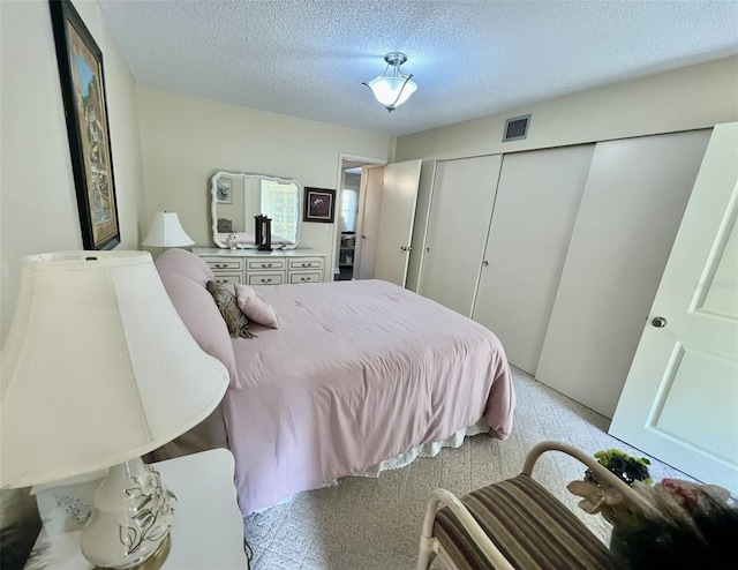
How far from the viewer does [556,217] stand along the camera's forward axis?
103 inches

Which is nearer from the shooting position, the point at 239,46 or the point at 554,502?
the point at 554,502

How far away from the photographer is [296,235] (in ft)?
13.0

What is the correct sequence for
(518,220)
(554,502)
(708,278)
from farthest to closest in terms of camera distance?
1. (518,220)
2. (708,278)
3. (554,502)

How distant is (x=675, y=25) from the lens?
1495 millimetres

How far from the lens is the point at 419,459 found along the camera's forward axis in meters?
1.80

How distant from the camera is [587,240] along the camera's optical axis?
237cm

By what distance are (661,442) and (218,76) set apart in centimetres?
429

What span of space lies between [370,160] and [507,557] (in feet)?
14.0

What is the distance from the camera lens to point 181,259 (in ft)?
6.14

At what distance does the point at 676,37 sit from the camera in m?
1.58

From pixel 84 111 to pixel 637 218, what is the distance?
3.22m

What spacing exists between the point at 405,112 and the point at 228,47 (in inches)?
68.9

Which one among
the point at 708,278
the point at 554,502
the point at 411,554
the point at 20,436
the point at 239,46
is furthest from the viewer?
the point at 239,46

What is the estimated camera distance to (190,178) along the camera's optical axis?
130 inches

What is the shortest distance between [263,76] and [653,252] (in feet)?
10.8

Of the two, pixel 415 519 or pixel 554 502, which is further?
pixel 415 519

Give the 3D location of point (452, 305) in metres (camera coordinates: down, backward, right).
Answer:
(0.25, -3.63, 1.03)

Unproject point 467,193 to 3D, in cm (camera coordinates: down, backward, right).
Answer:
(-105, -339, 113)

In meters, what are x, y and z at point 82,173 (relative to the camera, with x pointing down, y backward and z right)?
(-0.42, -1.12, -1.08)

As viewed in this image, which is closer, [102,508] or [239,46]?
[102,508]

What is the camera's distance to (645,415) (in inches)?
76.6

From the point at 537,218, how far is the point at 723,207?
1208 mm
